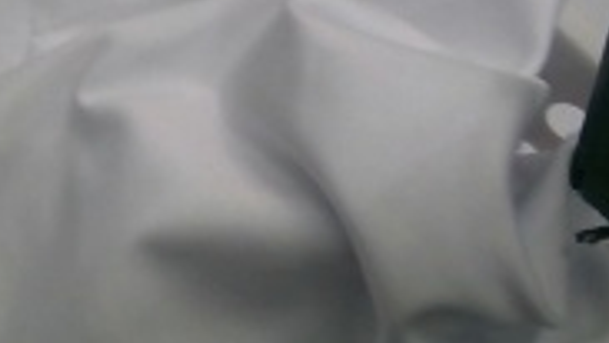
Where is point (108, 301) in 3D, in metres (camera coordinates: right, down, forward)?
(-0.028, 0.018, 0.100)

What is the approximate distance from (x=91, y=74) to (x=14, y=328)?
42mm

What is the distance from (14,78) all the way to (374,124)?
6.2cm

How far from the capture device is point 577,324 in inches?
3.98

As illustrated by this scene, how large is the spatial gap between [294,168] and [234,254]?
1.4 cm

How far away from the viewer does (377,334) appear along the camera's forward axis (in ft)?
0.306

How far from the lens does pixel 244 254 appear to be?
9.8 centimetres

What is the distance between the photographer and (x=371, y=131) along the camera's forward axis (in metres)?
0.090

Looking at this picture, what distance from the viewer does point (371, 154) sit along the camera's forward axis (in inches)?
3.50

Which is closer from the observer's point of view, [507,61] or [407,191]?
[407,191]

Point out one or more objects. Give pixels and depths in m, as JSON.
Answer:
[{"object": "crumpled white cloth", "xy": [198, 211], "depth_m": 0.097}]

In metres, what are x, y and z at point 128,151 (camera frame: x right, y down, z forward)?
(-0.026, -0.003, 0.103)

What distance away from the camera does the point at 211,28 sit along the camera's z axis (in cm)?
11.4

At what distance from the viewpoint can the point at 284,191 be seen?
98mm

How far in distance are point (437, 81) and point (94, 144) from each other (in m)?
0.051

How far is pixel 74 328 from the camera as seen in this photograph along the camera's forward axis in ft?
0.328
